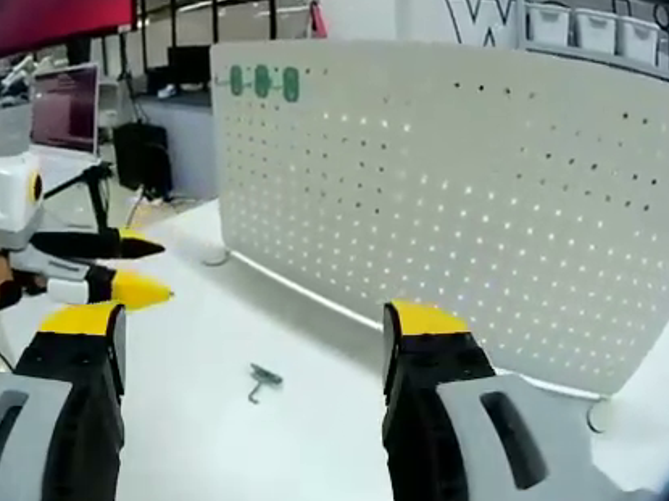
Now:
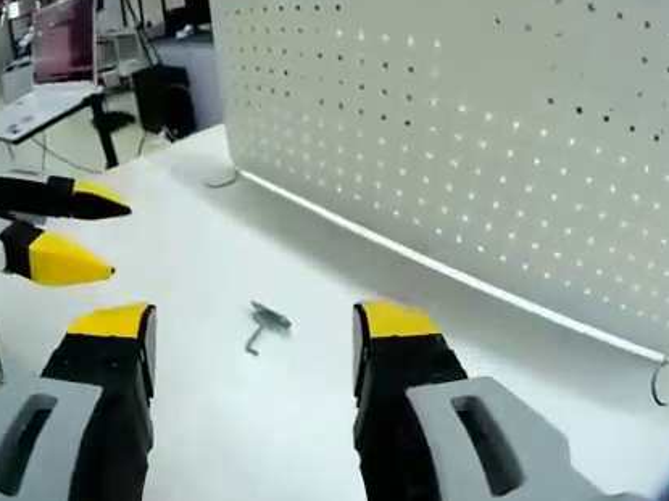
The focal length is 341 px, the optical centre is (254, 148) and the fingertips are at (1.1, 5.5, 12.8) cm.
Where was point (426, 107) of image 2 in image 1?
[393, 199]
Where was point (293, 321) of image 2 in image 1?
[284, 378]
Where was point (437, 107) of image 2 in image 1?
[401, 202]
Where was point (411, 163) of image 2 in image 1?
[379, 241]
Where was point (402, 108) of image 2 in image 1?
[374, 200]
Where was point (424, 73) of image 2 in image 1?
[394, 174]
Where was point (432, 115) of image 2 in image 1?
[397, 206]
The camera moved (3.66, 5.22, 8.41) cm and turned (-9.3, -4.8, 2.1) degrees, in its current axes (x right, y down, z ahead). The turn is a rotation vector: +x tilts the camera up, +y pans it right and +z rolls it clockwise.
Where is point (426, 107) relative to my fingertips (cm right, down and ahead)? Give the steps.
Same point in image 1: (393, 199)
Lens distortion: too large to triangulate
Depth: about 27.1 cm
Right of the camera: about 15.1 cm
Down from the camera: about -3.7 cm
Offset = (right, down, depth) - fingertips = (15.1, -3.7, 27.1) - (1.1, 5.5, 12.8) = (14.0, -9.2, 14.3) cm
If I closed now, would that point be between the fingertips? no
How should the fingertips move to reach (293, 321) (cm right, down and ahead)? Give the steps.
Same point in image 1: (284, 378)
Lens distortion: too large to triangulate
Depth: about 28.4 cm
Right of the camera: about 3.6 cm
Down from the camera: about 15.9 cm
Offset = (right, down, depth) - fingertips = (3.6, 15.9, 28.4) - (1.1, 5.5, 12.8) = (2.5, 10.4, 15.6) cm
If I closed now, would that point be between the fingertips? no
